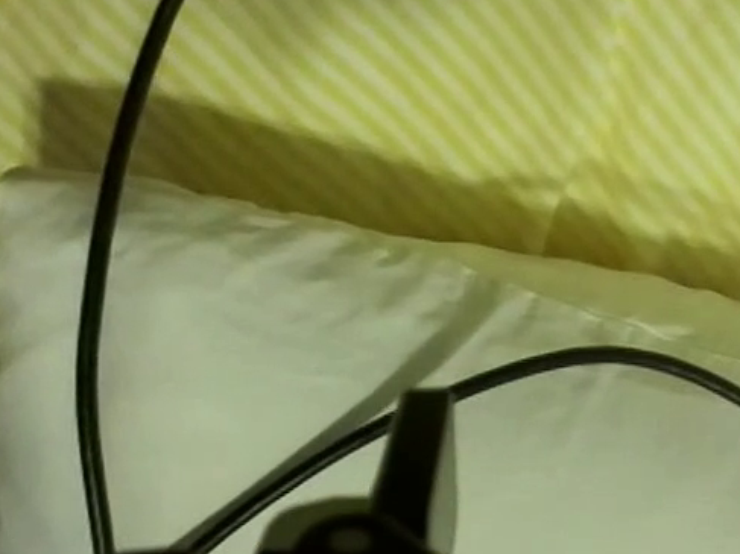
Compared with the pillow near (635, 528), the spot at (654, 169) is farther from the lens by 0.06 m.
The spot at (61, 390) appears at a camera distance of 0.31 m.
The spot at (256, 313) is at a depth of 0.30 m.
The spot at (47, 521) lies at roughly 0.33 m from the camera.
The spot at (529, 214) sits 0.38 m from the camera.
Looking through the camera, the spot at (105, 72) is about 0.35 m away.
The spot at (110, 299) appears at a camera distance of 0.30 m.
